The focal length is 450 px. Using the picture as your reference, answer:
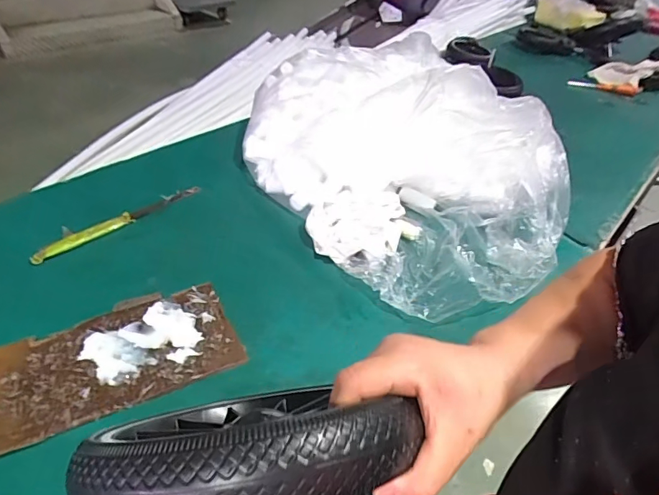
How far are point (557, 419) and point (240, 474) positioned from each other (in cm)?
17.1

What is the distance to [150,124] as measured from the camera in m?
1.62

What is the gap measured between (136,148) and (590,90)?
1.51 m

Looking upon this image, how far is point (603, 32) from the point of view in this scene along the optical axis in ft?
5.11

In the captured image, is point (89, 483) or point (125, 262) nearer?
point (89, 483)

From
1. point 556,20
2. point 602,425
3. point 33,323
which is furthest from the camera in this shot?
point 556,20

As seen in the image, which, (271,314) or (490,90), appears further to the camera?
(490,90)

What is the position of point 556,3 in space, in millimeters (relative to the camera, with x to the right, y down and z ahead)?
(816, -878, 1633)

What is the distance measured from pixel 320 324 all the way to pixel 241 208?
28.5 centimetres

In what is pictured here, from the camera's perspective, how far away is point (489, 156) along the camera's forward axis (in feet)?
2.75

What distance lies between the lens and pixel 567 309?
1.132 feet

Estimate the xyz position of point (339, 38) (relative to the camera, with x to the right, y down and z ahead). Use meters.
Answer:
(0.041, -0.835, 1.811)

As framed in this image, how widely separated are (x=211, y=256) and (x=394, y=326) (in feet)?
1.07

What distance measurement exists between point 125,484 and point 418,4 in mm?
1980

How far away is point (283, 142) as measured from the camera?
833 mm

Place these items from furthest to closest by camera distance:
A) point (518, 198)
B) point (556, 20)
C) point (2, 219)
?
1. point (556, 20)
2. point (518, 198)
3. point (2, 219)

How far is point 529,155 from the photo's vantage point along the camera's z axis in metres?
0.77

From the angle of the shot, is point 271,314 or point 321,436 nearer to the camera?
point 321,436

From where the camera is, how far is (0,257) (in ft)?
2.11

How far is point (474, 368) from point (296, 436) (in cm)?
12.9

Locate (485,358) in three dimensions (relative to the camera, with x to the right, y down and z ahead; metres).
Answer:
(0.105, 0.075, 0.305)

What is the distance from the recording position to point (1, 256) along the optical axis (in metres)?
0.65

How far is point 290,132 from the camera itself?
853 millimetres
